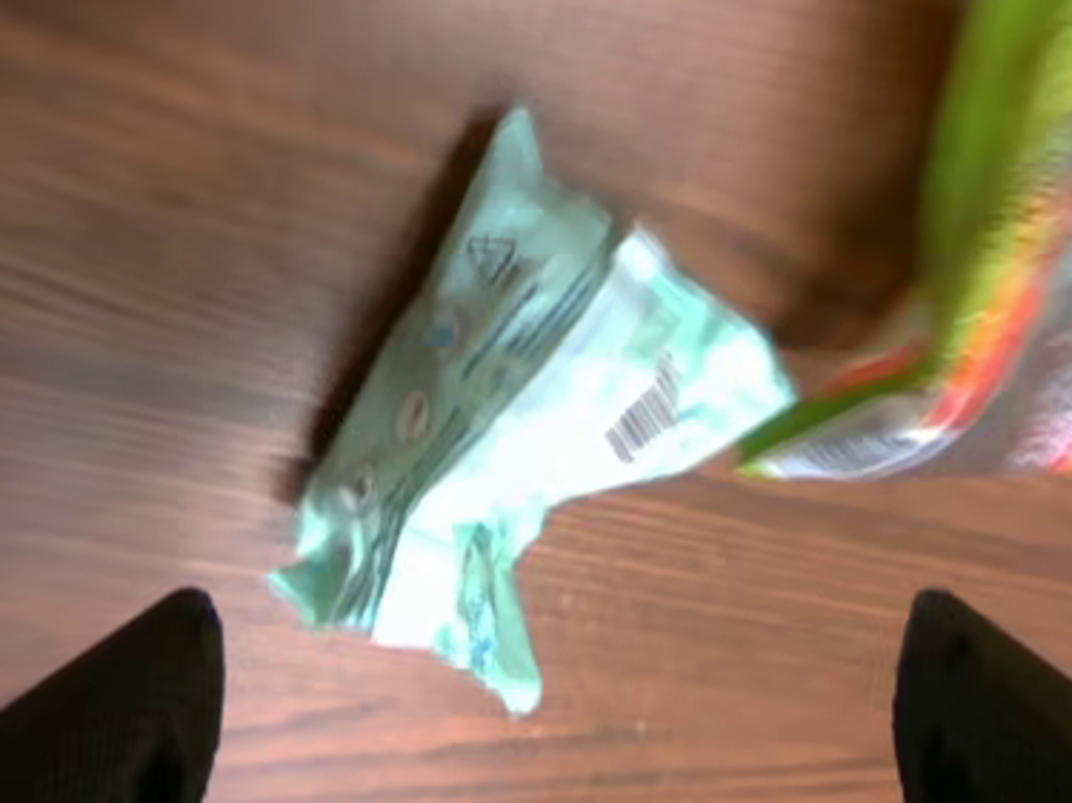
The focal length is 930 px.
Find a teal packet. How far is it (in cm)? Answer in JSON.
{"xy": [518, 415], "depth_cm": 17.8}
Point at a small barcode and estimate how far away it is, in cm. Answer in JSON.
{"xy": [636, 410], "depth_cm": 18.8}
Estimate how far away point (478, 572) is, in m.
0.193
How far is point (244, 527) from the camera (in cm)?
23.1
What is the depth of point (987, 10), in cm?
15.9
